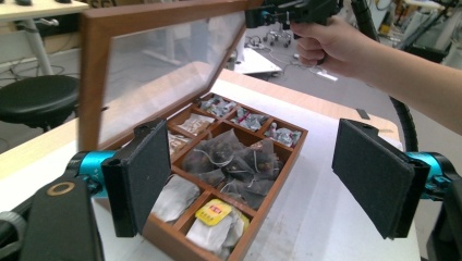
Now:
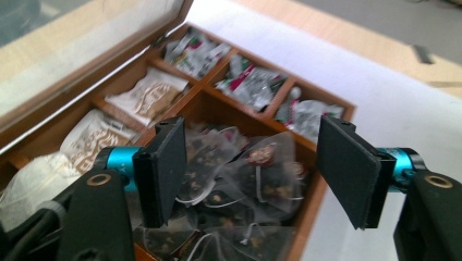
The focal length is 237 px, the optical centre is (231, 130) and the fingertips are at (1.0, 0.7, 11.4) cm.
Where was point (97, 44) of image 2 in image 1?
[168, 98]
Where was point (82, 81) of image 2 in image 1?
[160, 116]
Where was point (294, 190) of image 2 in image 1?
[274, 164]
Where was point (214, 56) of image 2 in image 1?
[227, 107]
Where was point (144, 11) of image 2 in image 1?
[189, 85]
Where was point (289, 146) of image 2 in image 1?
[270, 145]
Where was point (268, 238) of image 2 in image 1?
[261, 186]
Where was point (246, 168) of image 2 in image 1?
[249, 153]
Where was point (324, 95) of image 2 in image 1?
[290, 125]
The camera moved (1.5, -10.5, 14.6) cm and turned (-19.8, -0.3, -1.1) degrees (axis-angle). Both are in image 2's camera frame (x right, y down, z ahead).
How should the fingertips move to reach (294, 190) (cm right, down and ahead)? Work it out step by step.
In image 1: (274, 164)
Lens distortion: small
Without the rotation = (274, 164) rotated by (19.8, 0.3, 1.1) degrees = (276, 82)
Shift in y = 82 - 190 = -108 px
Pixels from centre = 82 - 130 = -48 px
Depth = (focal length * move down - pixels from centre * move ahead) / shift = (237 * (-10.5) - (-48) * 14.6) / (-108) = (-2488.5 - (-700.8)) / (-108) = -1787.7 / (-108) = 16.6 cm
Right of the camera = (x - centre x) * depth / focal length = (294 - 231) * 16.6 / 237 = 4.4 cm
Down from the camera = (y - centre y) * depth / focal length = (190 - 130) * 16.6 / 237 = 4.2 cm
Offset = (right, down, depth) - fingertips = (4.4, 4.2, 16.6) - (1.0, 0.7, 11.4) = (3.4, 3.5, 5.2) cm
Between the fingers? no
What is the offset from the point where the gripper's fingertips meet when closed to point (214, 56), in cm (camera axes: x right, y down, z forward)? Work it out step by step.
In image 1: (227, 107)
Lens distortion: small
Without the rotation = (227, 107) rotated by (19.8, 0.3, 1.1) degrees = (229, 18)
Shift in y = 18 - 56 = -38 px
Pixels from centre = 18 - 130 = -112 px
Depth = (focal length * move down - pixels from centre * move ahead) / shift = (237 * (-10.5) - (-112) * 14.6) / (-38) = (-2488.5 - (-1635.2)) / (-38) = -853.3 / (-38) = 22.5 cm
Right of the camera = (x - centre x) * depth / focal length = (214 - 231) * 22.5 / 237 = -1.6 cm
Down from the camera = (y - centre y) * depth / focal length = (56 - 130) * 22.5 / 237 = -7.0 cm
Offset = (right, down, depth) - fingertips = (-1.6, -7.0, 22.5) - (1.0, 0.7, 11.4) = (-2.6, -7.7, 11.1) cm
Between the fingers? no
